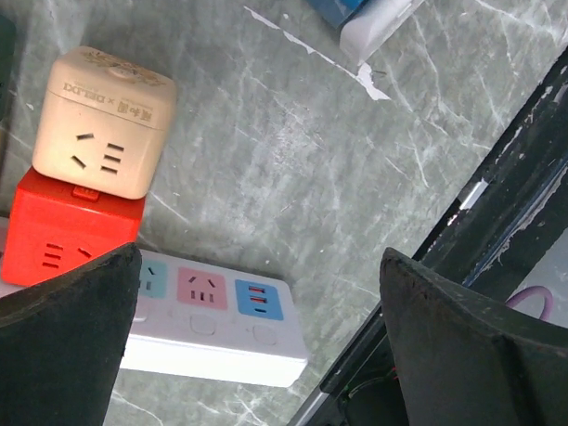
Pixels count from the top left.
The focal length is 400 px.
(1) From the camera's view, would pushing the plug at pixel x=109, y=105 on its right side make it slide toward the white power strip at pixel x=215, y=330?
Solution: No
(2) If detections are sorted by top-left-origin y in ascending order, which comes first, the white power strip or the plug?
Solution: The plug
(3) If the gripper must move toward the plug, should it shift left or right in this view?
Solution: Left
